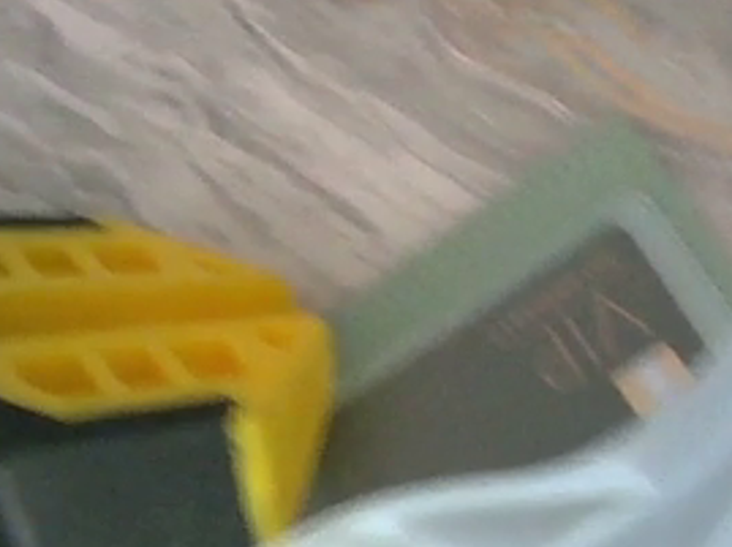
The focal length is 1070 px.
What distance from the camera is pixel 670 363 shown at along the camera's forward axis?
18.3cm

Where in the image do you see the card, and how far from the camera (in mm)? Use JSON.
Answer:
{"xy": [518, 379], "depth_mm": 190}

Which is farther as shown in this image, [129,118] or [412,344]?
[129,118]

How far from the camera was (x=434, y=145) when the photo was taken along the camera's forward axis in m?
0.199

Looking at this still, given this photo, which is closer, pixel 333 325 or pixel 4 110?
pixel 333 325

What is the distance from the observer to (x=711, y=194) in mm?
185

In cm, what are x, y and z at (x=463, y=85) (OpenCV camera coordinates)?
(1.8, -3.4, 19.9)

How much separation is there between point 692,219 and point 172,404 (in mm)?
96

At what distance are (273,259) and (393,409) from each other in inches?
1.46

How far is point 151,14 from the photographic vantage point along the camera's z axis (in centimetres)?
21.7

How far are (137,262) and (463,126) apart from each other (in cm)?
6.4

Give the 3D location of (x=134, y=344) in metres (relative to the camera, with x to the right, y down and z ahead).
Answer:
(-0.034, 0.011, 0.158)

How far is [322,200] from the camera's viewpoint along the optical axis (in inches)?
8.01

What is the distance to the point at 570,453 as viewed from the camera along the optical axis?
186 mm

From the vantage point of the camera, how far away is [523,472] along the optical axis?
0.188 meters

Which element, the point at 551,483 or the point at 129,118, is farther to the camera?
the point at 129,118

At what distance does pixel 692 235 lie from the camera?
0.606ft
